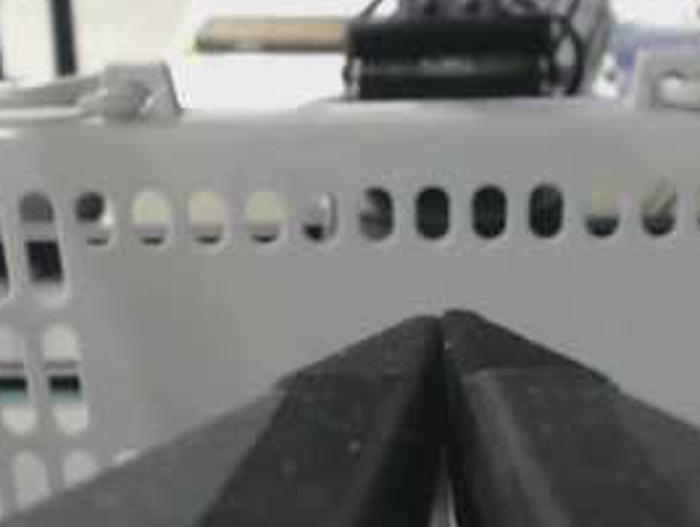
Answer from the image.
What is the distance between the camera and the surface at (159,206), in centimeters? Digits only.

37.7

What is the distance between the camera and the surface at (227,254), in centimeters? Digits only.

38.1

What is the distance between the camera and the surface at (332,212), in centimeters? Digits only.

37.5

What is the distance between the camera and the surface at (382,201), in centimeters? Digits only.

36.9

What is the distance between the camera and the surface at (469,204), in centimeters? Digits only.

37.4

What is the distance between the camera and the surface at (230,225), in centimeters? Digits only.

37.8

